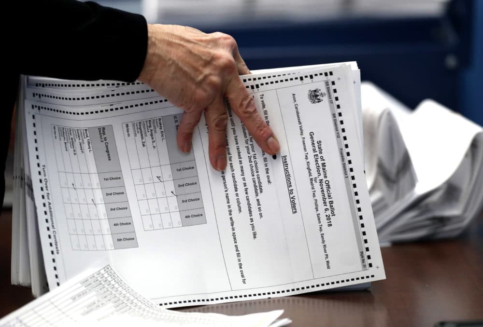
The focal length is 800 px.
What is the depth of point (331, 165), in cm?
75.9
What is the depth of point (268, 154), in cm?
76.2
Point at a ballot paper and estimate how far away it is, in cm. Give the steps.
Location: (192, 201)
Edges: (24, 178), (369, 198)
Size in the image = √((369 - 24)² + (198 - 178)²) = 346 px
Actual size ≈ 33.5 cm
Distance from the camera = focal length × actual size / size in the image = 800 × 33.5 / 346 = 77.5 cm
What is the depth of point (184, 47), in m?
0.76
